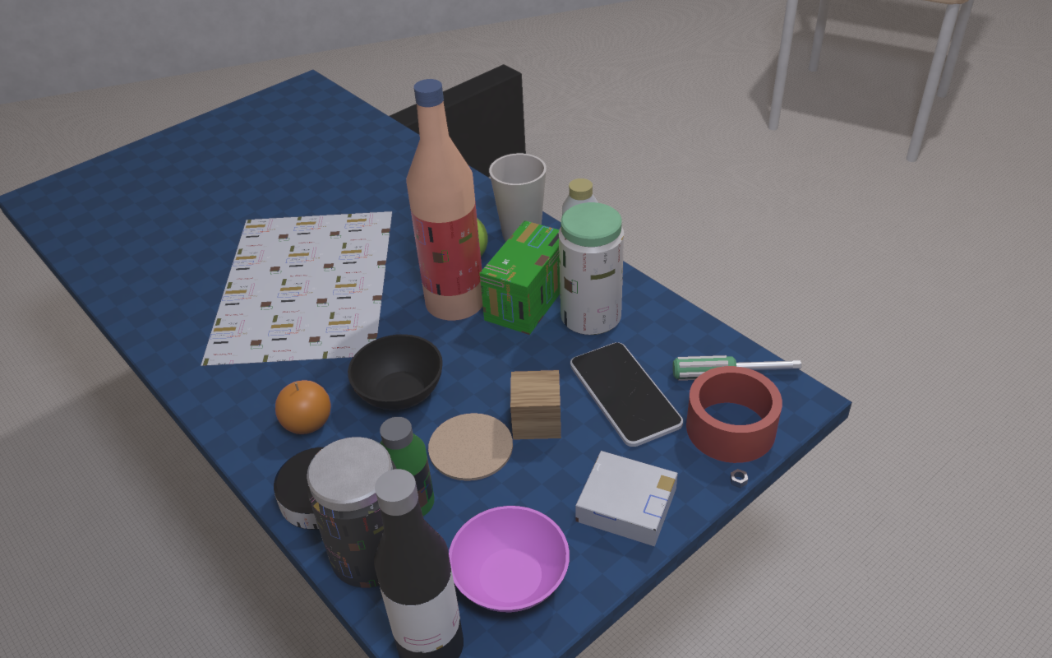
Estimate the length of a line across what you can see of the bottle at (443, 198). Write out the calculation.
Physical size ~ 7.3 cm
Edge pixels: (410, 204), (473, 194)
Size in the image = sqrt((473 - 410)**2 + (204 - 194)**2) = 64 px
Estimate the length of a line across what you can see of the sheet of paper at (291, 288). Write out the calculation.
Physical size ~ 20.9 cm
Edge pixels: (223, 292), (383, 283)
Size in the image = sqrt((383 - 223)**2 + (292 - 283)**2) = 160 px
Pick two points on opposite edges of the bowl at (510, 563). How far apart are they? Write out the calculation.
Physical size ~ 10.1 cm
Edge pixels: (500, 506), (519, 611)
Size in the image = sqrt((519 - 500)**2 + (611 - 506)**2) = 107 px
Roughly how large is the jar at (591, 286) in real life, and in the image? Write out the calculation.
Physical size ~ 15.9 cm
Edge pixels: (591, 202), (591, 334)
Size in the image = 334 - 202 = 132 px
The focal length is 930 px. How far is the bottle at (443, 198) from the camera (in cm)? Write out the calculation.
Distance = focal length * physical size / size in the image = 930 * 7.3 / 64 = 106.1 cm
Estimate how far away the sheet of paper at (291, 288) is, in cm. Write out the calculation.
Distance = focal length * physical size / size in the image = 930 * 20.9 / 160 = 121.5 cm
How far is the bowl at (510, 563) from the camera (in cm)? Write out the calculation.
Distance = focal length * physical size / size in the image = 930 * 10.1 / 107 = 87.8 cm
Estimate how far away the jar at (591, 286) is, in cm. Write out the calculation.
Distance = focal length * physical size / size in the image = 930 * 15.9 / 132 = 112.0 cm
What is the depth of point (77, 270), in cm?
127.6
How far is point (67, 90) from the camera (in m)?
2.977
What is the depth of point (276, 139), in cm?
150.6
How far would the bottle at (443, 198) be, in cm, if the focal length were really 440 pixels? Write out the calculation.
Distance = focal length * physical size / size in the image = 440 * 7.3 / 64 = 50.2 cm
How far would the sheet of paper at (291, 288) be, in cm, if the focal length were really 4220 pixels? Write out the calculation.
Distance = focal length * physical size / size in the image = 4220 * 20.9 / 160 = 551.2 cm
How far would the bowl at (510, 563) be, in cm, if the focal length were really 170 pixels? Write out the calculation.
Distance = focal length * physical size / size in the image = 170 * 10.1 / 107 = 16.0 cm
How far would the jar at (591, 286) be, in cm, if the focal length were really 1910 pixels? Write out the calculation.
Distance = focal length * physical size / size in the image = 1910 * 15.9 / 132 = 230.1 cm
